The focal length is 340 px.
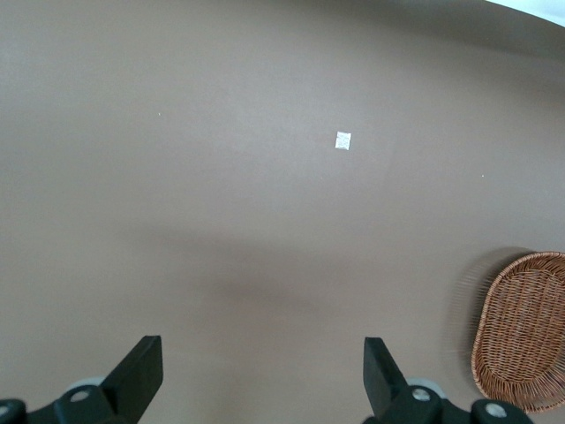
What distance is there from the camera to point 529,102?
1.926 ft

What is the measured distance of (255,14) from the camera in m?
0.55

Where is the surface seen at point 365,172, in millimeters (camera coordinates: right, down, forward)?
(138, -76, 590)

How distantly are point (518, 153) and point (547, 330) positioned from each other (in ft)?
1.11

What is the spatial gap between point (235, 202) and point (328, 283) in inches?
8.64

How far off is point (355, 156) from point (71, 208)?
19.40 inches

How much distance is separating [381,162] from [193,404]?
557 millimetres

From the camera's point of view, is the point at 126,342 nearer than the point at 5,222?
No

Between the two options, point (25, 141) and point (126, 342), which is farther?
point (126, 342)

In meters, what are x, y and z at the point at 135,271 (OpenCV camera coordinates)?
(-0.262, 0.097, 0.599)

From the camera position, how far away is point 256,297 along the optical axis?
613 millimetres

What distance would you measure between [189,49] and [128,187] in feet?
0.82

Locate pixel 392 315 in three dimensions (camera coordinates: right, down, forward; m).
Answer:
(0.198, 0.182, 0.628)

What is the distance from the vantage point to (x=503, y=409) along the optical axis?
0.09m

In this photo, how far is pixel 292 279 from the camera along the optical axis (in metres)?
0.61

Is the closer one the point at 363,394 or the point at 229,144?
the point at 229,144

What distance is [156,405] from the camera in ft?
2.09

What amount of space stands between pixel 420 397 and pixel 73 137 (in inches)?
25.13

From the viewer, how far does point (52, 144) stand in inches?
22.33

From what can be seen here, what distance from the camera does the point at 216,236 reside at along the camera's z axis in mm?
597

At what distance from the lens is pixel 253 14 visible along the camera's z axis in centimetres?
54.9
